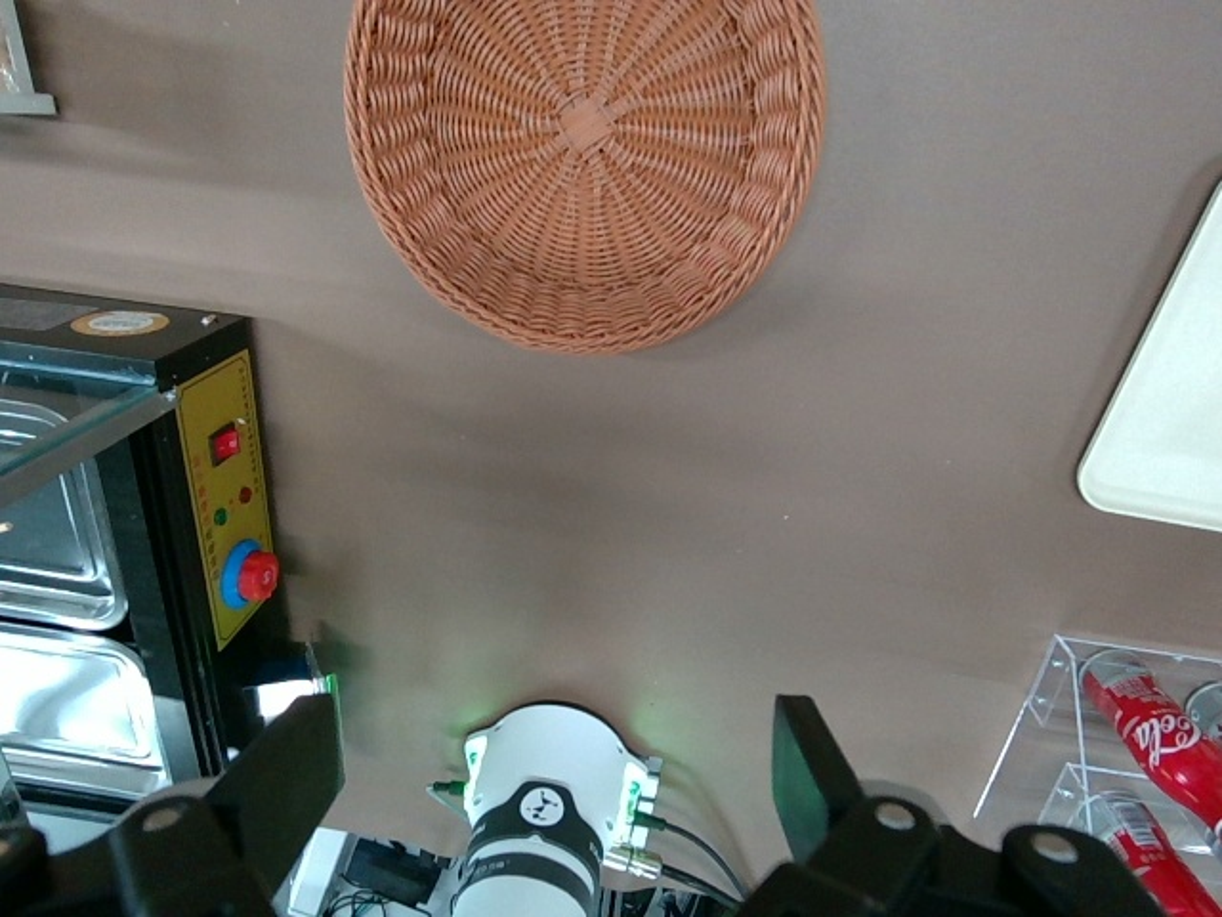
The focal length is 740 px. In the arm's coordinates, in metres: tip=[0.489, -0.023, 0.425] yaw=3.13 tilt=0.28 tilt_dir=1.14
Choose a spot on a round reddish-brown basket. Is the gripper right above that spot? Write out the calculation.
Round reddish-brown basket: pixel (587, 170)
Going straight down, the gripper lands at: (659, 317)
Gap right in the image ≈ -0.053 m
Gap up in the image ≈ 0.092 m
Image right, in the arm's axes = (cos(yaw), sin(yaw)) = (cos(3.13), sin(3.13)) = (-1.000, 0.012)
Image up, in the arm's axes = (-sin(yaw), cos(yaw)) = (-0.012, -1.000)
Move = gap right * image right + gap up * image up = -0.053 * (-1.000, 0.012) + 0.092 * (-0.012, -1.000) = (0.052, -0.093) m
Goal = tip + move = (0.489, -0.023) + (0.052, -0.093) = (0.541, -0.116) m
Distance to move = sqrt(0.052^2 + (-0.093)^2) = 0.107 m
Lined up (within 0.02 m)? 0.107 >= 0.02, so no
